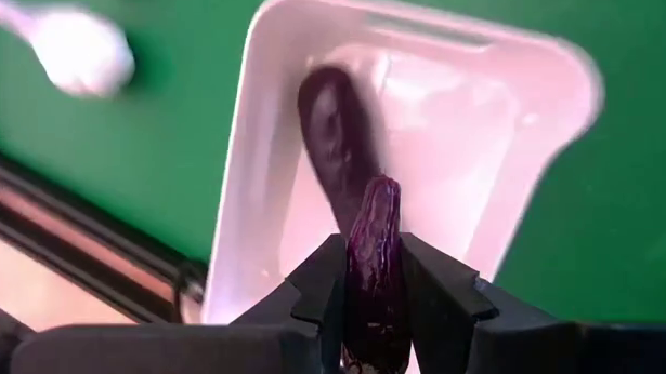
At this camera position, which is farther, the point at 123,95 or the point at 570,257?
the point at 123,95

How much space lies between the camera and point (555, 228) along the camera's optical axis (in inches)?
8.18

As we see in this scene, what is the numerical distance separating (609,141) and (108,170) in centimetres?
35.7

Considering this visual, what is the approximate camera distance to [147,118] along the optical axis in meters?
0.27

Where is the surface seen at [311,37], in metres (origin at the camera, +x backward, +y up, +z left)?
(-0.189, 0.080, 0.012)

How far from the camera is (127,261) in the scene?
0.30m

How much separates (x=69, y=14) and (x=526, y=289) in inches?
13.65

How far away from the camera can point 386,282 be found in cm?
8.9

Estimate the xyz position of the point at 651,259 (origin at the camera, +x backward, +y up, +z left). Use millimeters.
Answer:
(-197, -42, -182)

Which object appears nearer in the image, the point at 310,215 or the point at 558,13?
the point at 558,13

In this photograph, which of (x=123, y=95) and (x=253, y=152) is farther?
(x=123, y=95)

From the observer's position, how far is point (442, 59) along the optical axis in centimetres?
20.3

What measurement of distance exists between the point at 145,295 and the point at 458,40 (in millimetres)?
314

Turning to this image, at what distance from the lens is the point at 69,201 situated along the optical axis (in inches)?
11.99

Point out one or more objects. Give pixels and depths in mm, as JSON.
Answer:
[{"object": "white basket", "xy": [527, 157], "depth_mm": 198}]

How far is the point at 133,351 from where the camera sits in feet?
0.11

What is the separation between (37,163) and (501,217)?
38.8cm

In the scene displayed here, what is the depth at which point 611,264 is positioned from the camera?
0.666 ft
